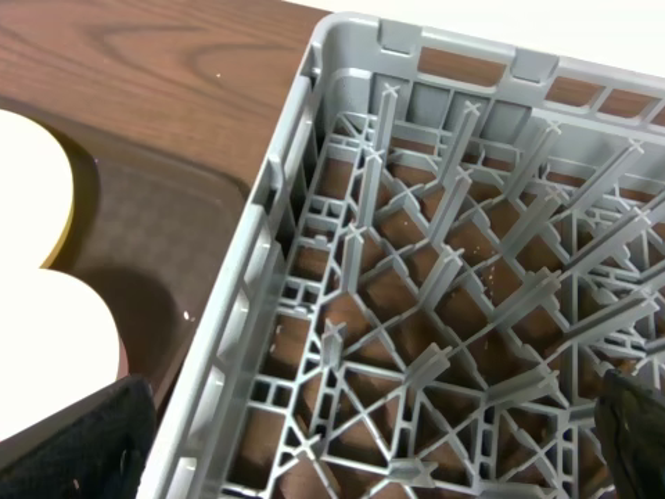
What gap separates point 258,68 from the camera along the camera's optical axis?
1.373 feet

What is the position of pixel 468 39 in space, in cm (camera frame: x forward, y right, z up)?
(29.5, 9.2, 14.2)

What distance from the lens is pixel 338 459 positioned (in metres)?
0.26

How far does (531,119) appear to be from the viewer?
333mm

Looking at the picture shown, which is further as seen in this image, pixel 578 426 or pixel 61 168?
pixel 61 168

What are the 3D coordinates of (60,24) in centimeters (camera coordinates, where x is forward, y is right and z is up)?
(43.7, -25.4, 21.1)

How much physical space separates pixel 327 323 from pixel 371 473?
9.3cm

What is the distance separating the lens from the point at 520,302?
28.2cm

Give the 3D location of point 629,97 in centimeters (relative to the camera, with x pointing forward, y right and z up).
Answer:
(30.5, 21.4, 10.9)

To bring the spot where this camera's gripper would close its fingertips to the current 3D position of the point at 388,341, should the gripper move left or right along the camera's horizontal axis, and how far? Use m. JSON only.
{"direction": "right", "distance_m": 0.030}

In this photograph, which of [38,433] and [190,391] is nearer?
[38,433]

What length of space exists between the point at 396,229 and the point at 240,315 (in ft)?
0.47

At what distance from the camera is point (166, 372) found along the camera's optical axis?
0.29 metres

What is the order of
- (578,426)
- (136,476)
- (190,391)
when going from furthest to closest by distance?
1. (578,426)
2. (190,391)
3. (136,476)

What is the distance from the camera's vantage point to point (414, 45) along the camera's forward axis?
309 millimetres

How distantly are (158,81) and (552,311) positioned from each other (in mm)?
377

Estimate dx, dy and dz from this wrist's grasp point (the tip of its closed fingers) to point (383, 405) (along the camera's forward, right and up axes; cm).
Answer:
(18.1, 2.5, -6.2)

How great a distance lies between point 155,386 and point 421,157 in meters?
0.25

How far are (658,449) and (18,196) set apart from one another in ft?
1.31

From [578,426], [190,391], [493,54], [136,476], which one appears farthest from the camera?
[493,54]

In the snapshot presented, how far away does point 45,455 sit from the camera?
0.07 metres

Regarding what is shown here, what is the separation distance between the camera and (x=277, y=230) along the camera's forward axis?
278 millimetres

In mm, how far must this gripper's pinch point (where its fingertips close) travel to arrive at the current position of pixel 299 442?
190

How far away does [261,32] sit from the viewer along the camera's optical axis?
44.0 cm

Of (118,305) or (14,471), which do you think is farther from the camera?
(118,305)

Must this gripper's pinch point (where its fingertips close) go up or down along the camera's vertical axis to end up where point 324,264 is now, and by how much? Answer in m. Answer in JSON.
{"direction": "up", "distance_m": 0.024}

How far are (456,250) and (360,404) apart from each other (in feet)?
0.43
